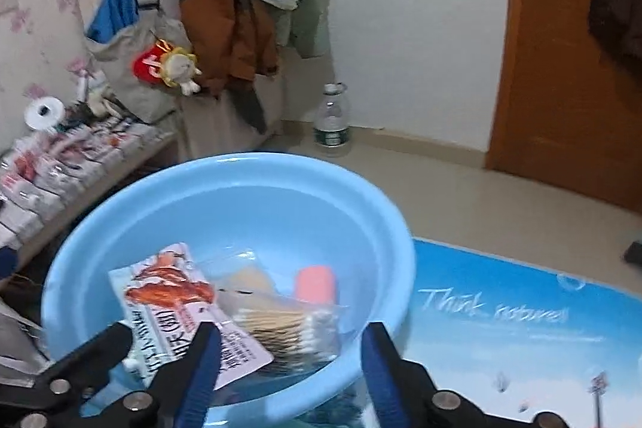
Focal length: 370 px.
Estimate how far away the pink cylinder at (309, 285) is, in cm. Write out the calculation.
Real span ≈ 3.4 cm
Edges: (294, 285), (336, 285)
Span in pixels = 336 - 294 = 42 px
Distance = focal length × real span / span in pixels = 370 × 3.4 / 42 = 30.0 cm
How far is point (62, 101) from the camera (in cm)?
105.9
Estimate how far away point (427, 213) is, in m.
1.266
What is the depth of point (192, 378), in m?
0.088
